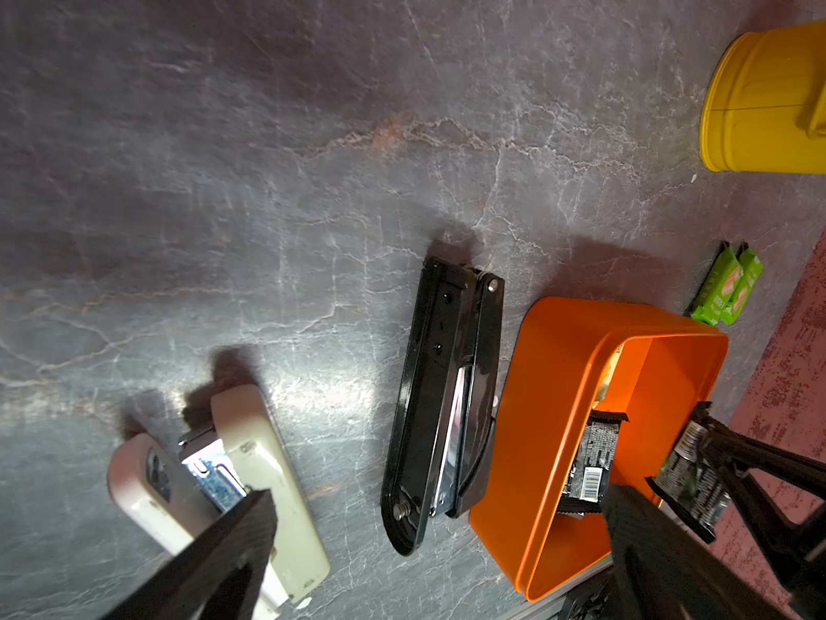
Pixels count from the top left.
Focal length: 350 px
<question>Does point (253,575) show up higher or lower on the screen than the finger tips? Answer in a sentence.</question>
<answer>In the image, point (253,575) appears lower than the finger tips.</answer>
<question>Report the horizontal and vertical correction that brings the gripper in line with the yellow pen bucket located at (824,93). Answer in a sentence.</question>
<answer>It needs 22.7 centimeters to the right and 10.1 centimeters up.</answer>
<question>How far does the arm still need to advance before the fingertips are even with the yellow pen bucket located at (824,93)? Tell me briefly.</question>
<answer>17.4 centimeters more.</answer>
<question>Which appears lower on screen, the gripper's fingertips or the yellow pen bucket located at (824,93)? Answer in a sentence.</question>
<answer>In the camera image, the gripper's fingertips appear lower than the yellow pen bucket located at (824,93).</answer>
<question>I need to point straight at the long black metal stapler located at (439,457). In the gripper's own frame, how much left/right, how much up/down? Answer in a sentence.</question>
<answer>The alignment correction needed for the long black metal stapler located at (439,457) in the end effector's frame is 0.1 centimeters to the left and 5.4 centimeters down.</answer>
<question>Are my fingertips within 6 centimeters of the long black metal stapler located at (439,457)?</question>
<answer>no</answer>
